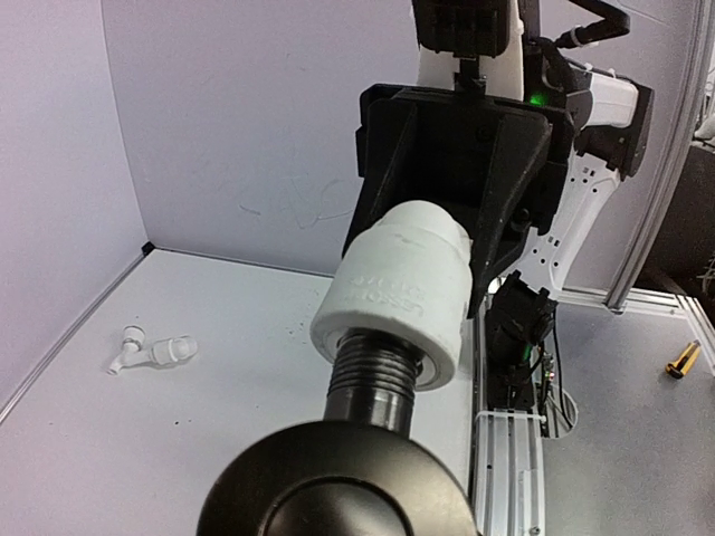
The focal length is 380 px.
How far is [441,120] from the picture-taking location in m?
0.147

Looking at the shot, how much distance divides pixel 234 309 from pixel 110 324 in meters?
0.248

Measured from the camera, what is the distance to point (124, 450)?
1.370 ft

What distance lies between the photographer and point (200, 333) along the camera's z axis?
1.989 ft

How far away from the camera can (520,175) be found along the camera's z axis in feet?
0.394

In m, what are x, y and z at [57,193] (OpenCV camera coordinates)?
(-0.542, -0.126, 0.560)

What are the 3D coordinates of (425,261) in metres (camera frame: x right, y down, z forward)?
(0.018, 0.000, 0.090)

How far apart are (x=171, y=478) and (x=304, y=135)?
56.0cm

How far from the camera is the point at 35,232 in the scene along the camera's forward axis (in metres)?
0.520

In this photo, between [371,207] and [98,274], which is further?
[98,274]

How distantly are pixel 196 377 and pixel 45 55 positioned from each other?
0.624 metres

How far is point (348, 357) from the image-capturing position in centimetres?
8.1

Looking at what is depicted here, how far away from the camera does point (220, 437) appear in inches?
17.86

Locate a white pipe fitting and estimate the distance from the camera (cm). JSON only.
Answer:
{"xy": [397, 296], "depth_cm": 8.1}

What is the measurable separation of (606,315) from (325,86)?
666mm

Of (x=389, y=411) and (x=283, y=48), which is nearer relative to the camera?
(x=389, y=411)

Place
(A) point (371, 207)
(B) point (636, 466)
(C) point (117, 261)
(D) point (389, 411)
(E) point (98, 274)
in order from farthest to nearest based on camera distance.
1. (C) point (117, 261)
2. (E) point (98, 274)
3. (B) point (636, 466)
4. (A) point (371, 207)
5. (D) point (389, 411)

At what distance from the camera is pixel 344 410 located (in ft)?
0.240
